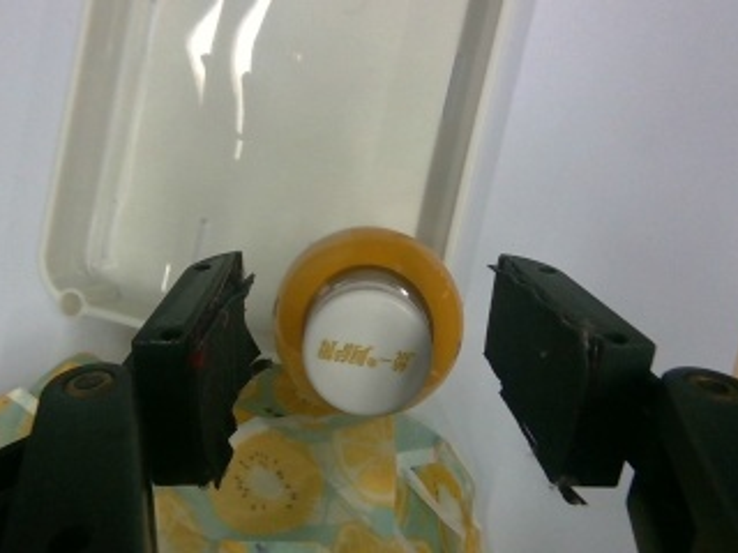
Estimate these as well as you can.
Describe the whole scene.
Seen from above, an orange bottle with a white cap bearing gold lettering sits between the open jaws of a dark gripper. A shiny white tray lies behind it, and something with a yellow and green fruit pattern is at the bottom. The surface underneath is a plain, pale colour.
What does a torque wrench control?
How tightly a fastener is turned
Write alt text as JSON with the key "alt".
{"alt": "Orange bottle with a white cap between black gripper jaws, next to a white tray and a fruit-patterned item"}
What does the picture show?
A top-down view of an orange bottle with a white cap between two dark gripper jaws, beside a white tray and a fruit-patterned item.
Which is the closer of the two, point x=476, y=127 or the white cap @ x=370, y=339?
The white cap @ x=370, y=339 is closer.
